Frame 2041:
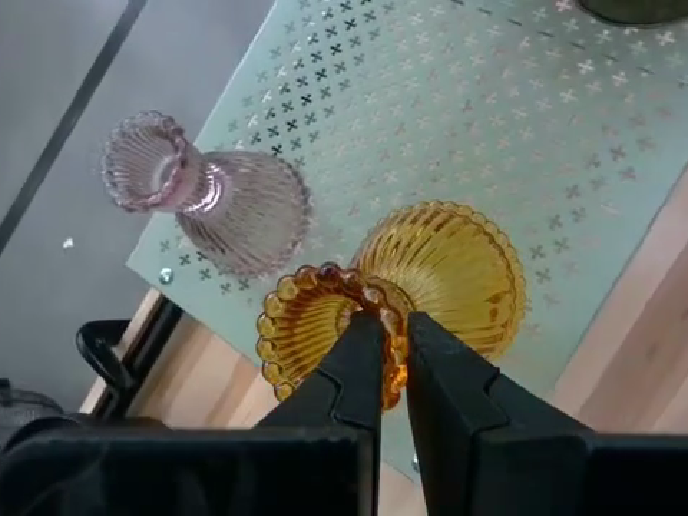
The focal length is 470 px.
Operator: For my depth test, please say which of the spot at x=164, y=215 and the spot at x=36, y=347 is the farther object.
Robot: Farther: the spot at x=36, y=347
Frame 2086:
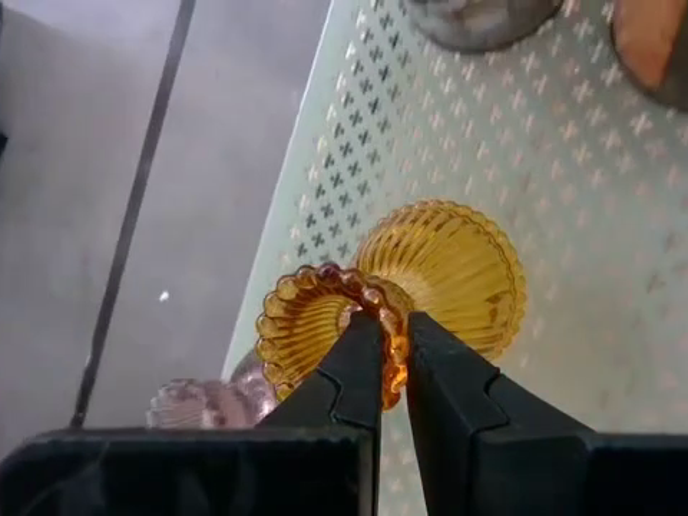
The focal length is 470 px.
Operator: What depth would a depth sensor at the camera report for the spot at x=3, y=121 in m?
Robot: It's roughly 2.485 m from the lens.
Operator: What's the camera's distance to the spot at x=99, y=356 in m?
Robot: 2.000 m, roughly.
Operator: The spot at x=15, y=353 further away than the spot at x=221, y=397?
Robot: yep
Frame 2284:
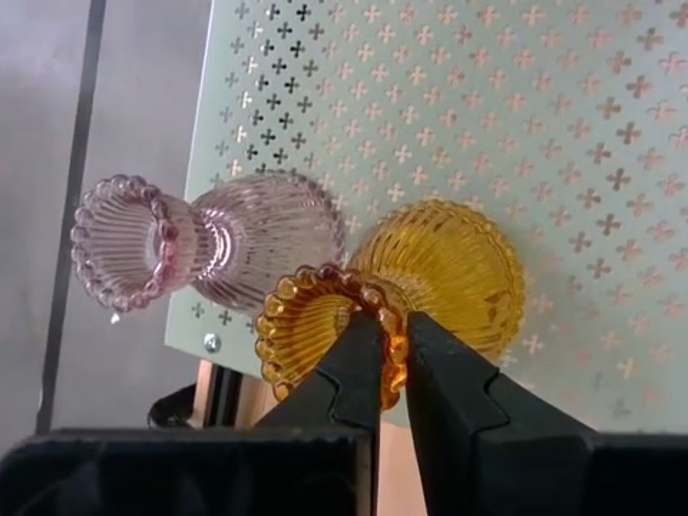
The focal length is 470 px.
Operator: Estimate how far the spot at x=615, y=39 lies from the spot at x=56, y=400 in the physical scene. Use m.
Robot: The distance is about 2.192 m.
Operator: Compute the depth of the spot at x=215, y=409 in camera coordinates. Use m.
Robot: Around 0.397 m.
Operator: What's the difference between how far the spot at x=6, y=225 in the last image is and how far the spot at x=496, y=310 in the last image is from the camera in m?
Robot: It's 1.850 m deeper.
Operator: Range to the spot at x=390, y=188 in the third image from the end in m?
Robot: It's 0.233 m away.
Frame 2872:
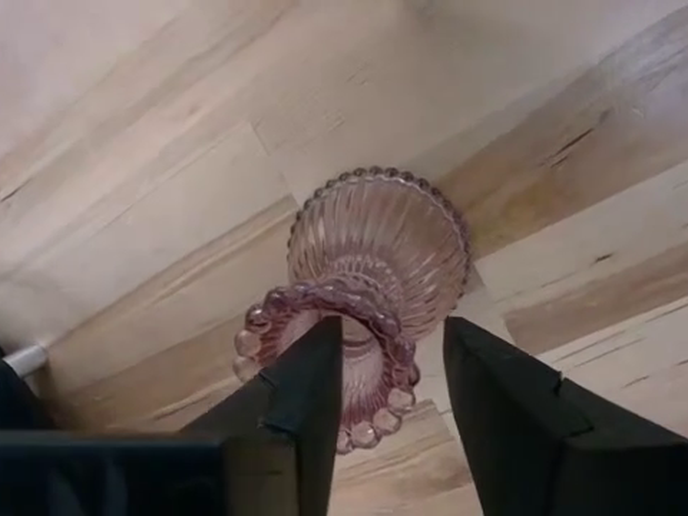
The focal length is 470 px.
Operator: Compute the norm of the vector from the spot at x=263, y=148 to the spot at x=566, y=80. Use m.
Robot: I'd say 0.106 m.
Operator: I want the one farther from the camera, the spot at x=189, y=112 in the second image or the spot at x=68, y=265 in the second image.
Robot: The spot at x=68, y=265 in the second image, it's more distant.
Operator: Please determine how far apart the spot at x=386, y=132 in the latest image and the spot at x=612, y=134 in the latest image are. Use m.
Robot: Best guess: 0.074 m.
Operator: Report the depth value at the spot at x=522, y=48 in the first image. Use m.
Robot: It's 0.223 m away.
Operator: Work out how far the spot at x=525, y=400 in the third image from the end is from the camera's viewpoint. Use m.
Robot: Somewhere near 0.065 m.
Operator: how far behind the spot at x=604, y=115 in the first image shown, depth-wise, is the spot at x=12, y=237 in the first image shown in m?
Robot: Depth difference is 1.578 m.
